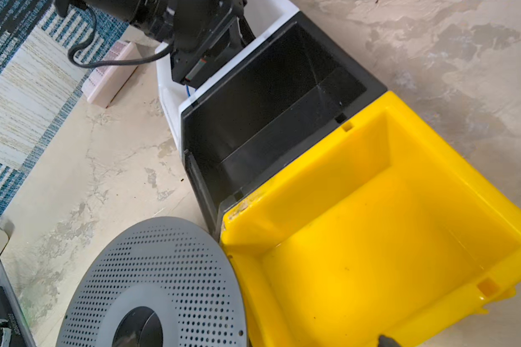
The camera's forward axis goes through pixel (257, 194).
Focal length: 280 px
Express the location of the dark grey perforated spool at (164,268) relative to the camera as a 3D vector in m, with the axes being x right, y down, z forward.
(-0.077, 0.056, 0.236)
